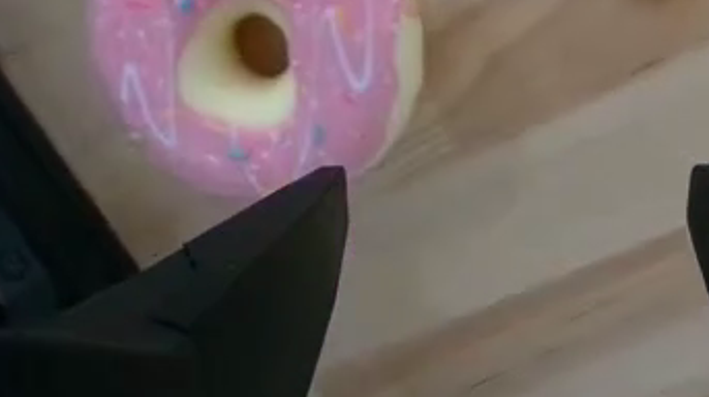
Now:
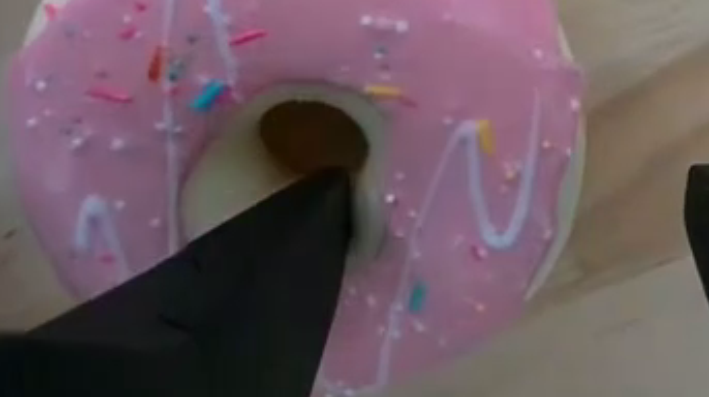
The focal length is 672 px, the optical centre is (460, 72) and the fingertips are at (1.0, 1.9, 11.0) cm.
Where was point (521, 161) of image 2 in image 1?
[364, 33]
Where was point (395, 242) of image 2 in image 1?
[302, 95]
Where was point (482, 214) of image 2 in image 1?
[347, 68]
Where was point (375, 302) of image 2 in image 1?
[293, 134]
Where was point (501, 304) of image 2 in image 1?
[369, 132]
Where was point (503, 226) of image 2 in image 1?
[360, 76]
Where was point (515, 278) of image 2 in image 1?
[375, 113]
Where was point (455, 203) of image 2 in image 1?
[331, 63]
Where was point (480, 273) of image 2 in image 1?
[353, 112]
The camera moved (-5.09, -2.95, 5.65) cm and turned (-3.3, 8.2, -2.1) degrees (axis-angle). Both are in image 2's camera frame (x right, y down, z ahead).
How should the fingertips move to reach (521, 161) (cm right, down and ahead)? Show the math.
Match in image 1: (364, 33)
Lens distortion: small
Corrected for the turn = (364, 33) rotated by (3.3, -8.2, 2.1) degrees = (265, -13)
Parallax in x = 265 − 521 = -256 px
Pixels from centre = 265 − 460 = -195 px
Depth = (focal length × move right − pixels from centre × move ahead) / parallax = (672 × (-5.09) − (-195) × 5.65) / (-256) = (-3420.48 − (-1101.75)) / (-256) = -2318.73 / (-256) = 9.1 cm
Right of the camera = (x − centre x) × depth / focal length = (521 − 460) × 9.1 / 672 = 0.8 cm
Down from the camera = (y − centre y) × depth / focal length = (161 − 72) × 9.1 / 672 = 1.2 cm
From the fingertips = (right, down, depth) − fingertips = (0.8, 1.2, 9.1) − (1.0, 1.9, 11.0) = (-0.2, -0.7, -1.9) cm
Between the fingers? maybe
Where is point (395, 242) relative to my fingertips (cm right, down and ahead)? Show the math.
Match in image 1: (302, 95)
Lens distortion: small
Corrected for the turn = (302, 95) rotated by (3.3, -8.2, 2.1) degrees = (196, 49)
Parallax in x = 196 − 395 = -199 px
Pixels from centre = 196 − 460 = -264 px
Depth = (focal length × move right − pixels from centre × move ahead) / parallax = (672 × (-5.09) − (-264) × 5.65) / (-199) = (-3420.48 − (-1491.6)) / (-199) = -1928.88 / (-199) = 9.7 cm
Right of the camera = (x − centre x) × depth / focal length = (395 − 460) × 9.7 / 672 = -0.9 cm
Down from the camera = (y − centre y) × depth / focal length = (242 − 72) × 9.7 / 672 = 2.5 cm
From the fingertips = (right, down, depth) − fingertips = (-0.9, 2.5, 9.7) − (1.0, 1.9, 11.0) = (-1.9, 0.6, -1.3) cm
Between the fingers? yes
